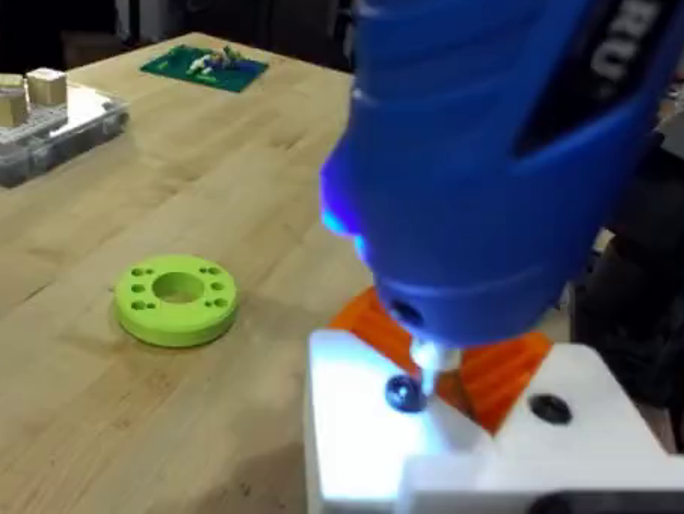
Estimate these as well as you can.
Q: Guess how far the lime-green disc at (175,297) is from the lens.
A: It's about 40.7 centimeters away.
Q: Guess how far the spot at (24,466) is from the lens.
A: It's about 28.0 centimeters away.
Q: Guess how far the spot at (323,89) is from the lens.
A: It's about 89.5 centimeters away.
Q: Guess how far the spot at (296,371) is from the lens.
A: It's about 37.8 centimeters away.
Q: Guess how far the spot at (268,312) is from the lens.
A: It's about 42.3 centimeters away.
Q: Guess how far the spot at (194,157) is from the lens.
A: It's about 61.3 centimeters away.
